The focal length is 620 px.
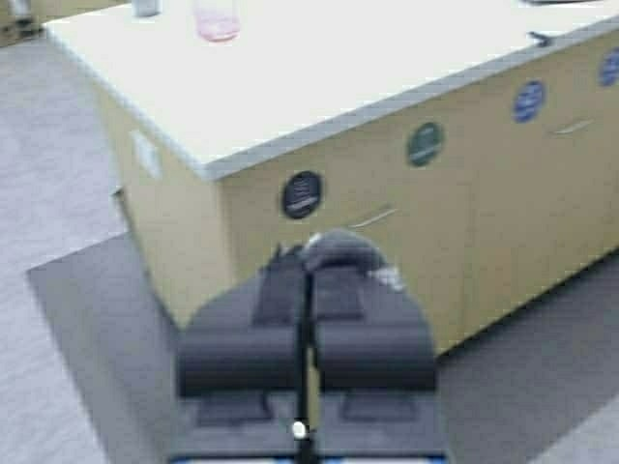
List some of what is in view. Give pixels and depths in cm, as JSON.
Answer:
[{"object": "cloth", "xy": [340, 253], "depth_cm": 12.5}]

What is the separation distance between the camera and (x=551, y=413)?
1.448m

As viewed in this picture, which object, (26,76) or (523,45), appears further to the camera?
(26,76)

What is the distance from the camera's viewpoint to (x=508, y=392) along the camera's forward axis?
150.2cm

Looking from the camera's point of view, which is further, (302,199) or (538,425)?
(538,425)

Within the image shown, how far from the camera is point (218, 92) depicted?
107.5cm

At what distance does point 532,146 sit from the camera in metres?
1.377

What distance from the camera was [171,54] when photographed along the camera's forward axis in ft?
4.084

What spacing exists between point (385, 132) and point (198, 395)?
1.009 metres

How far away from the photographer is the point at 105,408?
154.6cm

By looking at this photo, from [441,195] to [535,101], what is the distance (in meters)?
0.295

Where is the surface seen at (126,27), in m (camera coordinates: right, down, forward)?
(-0.475, -0.438, 1.408)

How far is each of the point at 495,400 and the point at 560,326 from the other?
0.326m

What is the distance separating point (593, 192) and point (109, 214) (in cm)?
169.1

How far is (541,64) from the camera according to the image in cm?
126.1

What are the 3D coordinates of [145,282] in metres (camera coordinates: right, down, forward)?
(-0.592, 0.202, 1.940)

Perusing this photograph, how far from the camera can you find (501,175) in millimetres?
1357

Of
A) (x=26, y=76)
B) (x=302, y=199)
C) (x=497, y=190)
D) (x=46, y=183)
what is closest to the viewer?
(x=302, y=199)
